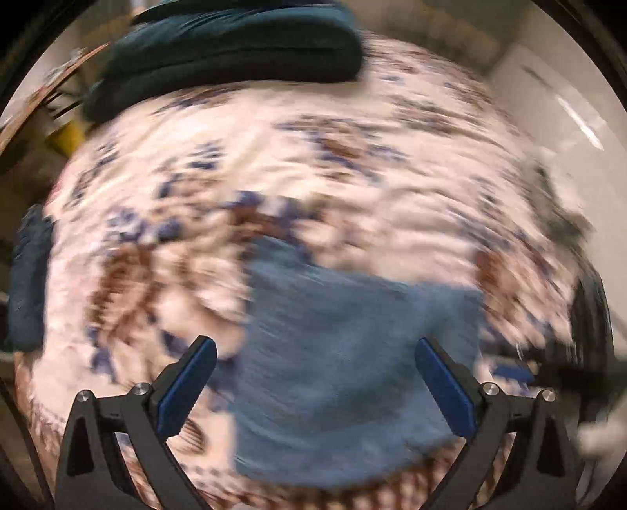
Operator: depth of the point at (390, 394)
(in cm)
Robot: About 23.9 cm
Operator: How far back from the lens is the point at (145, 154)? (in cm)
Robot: About 34.1 cm
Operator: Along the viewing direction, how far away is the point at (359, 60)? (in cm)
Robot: About 44.9 cm
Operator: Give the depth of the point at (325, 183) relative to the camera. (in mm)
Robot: About 351 mm
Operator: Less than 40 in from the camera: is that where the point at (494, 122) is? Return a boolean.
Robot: True
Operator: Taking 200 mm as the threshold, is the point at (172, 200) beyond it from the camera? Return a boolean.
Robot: True
